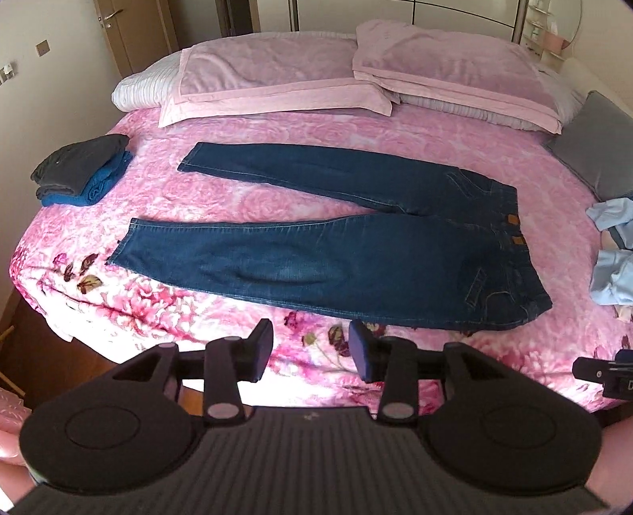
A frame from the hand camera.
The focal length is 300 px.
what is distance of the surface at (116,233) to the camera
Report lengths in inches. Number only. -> 23.3
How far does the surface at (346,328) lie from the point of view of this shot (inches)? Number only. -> 18.3
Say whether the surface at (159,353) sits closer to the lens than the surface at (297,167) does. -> yes
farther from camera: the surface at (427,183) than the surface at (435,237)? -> yes
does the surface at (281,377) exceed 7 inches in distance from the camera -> yes
